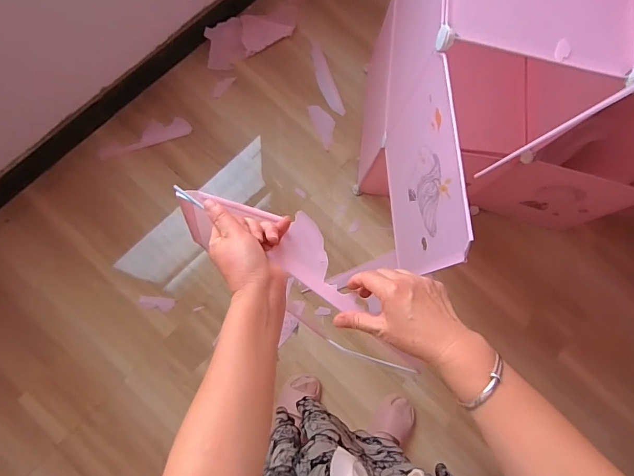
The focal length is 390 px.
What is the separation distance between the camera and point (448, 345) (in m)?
0.330

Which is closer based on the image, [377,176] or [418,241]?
[418,241]

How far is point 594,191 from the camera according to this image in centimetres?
109.4

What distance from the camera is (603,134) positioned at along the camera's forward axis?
3.914ft

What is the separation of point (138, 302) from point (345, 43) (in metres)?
1.164

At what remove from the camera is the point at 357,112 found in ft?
4.609

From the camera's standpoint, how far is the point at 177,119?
4.335ft

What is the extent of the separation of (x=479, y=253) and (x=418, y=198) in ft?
2.194

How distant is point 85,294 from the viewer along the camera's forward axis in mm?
1118

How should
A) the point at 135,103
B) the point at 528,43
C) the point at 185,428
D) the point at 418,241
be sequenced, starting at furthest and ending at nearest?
the point at 135,103
the point at 528,43
the point at 418,241
the point at 185,428

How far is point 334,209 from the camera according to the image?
1296 mm

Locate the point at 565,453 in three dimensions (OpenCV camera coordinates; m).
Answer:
(0.183, 0.159, 0.282)

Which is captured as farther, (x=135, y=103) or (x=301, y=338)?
(x=135, y=103)

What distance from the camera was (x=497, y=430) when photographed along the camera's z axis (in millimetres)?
307

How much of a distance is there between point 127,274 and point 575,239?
1.487 metres

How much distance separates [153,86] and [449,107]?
43.24 inches

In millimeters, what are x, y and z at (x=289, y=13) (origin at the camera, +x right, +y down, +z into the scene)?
(-106, -825, 1478)

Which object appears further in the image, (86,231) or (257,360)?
(86,231)

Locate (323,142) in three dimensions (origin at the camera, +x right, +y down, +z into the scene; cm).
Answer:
(1.9, -32.6, 136.2)

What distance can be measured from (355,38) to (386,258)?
2.797 ft

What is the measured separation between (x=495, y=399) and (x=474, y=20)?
0.888 metres

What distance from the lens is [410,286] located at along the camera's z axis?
359 mm

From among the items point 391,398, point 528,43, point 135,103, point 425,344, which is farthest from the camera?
point 135,103
